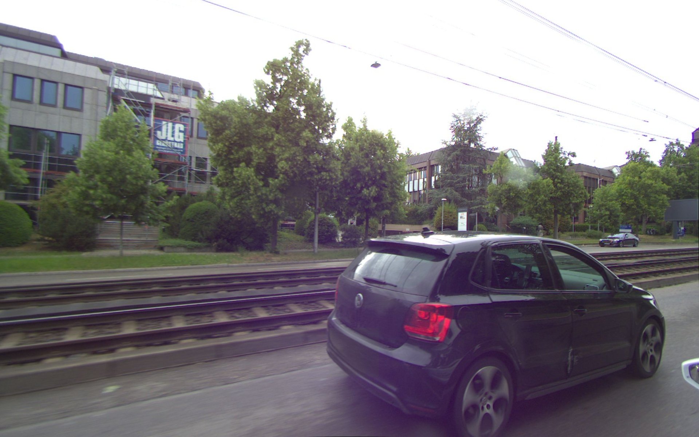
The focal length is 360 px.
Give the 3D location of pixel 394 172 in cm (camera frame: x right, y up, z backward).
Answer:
(281, 307, -2351)

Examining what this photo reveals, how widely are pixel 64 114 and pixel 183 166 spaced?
8354 mm

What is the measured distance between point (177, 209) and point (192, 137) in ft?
30.8

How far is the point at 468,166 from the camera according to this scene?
43.1m

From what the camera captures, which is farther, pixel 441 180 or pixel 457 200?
pixel 457 200

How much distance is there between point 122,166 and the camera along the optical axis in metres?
16.2

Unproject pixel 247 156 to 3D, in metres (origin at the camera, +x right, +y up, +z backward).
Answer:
(-5.70, 3.37, -19.43)

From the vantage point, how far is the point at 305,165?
18718 millimetres

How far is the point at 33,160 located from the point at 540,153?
1687 inches

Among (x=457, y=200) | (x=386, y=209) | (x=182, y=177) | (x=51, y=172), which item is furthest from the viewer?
(x=457, y=200)

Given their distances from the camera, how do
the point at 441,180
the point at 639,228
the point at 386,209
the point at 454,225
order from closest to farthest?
the point at 386,209 < the point at 454,225 < the point at 441,180 < the point at 639,228

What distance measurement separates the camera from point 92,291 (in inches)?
318

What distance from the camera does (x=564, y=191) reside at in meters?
37.5

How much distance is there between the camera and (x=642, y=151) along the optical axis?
2150 inches

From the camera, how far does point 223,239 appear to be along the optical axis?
22316 millimetres

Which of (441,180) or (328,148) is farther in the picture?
(441,180)

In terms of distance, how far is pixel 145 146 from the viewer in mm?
17652

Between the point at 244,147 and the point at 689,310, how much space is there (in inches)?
706

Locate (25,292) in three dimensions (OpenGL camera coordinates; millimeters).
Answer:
(-6963, -1453, -7639)

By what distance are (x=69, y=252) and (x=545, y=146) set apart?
40930mm

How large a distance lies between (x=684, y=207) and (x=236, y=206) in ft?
194

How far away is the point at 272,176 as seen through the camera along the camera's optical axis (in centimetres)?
1881

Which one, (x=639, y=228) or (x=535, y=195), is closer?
(x=535, y=195)
